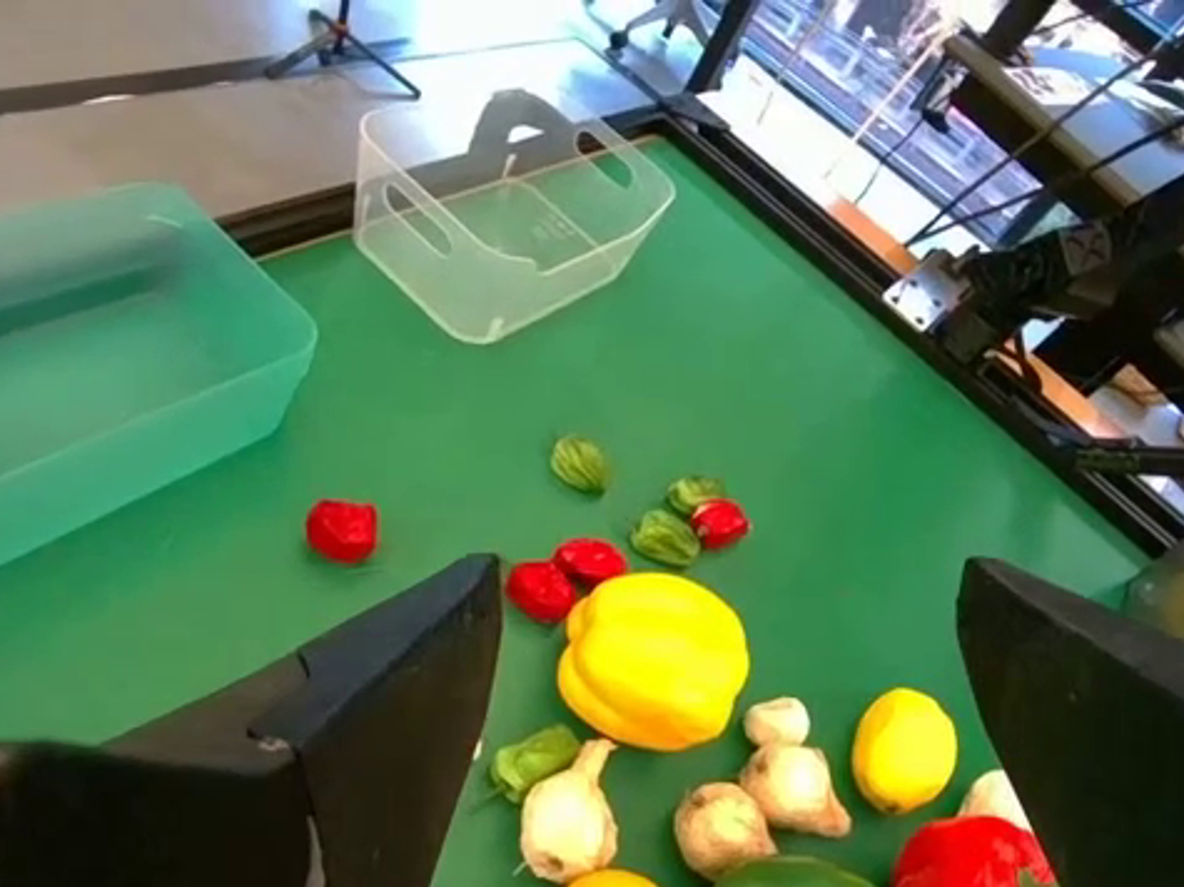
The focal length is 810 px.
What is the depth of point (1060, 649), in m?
0.08
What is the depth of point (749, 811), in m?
0.36
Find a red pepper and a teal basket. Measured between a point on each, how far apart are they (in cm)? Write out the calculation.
Red pepper: pixel (340, 524), depth ≈ 37.7 cm
Teal basket: pixel (73, 347), depth ≈ 39.0 cm
Difference across the image ≈ 16.1 cm
Depth difference = 39.0 - 37.7 = 1.3 cm
Straight-line distance = √(difference across the image² + depth difference²) = √(16.1² + 1.3²) = 16.2 cm
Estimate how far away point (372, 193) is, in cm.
49.1
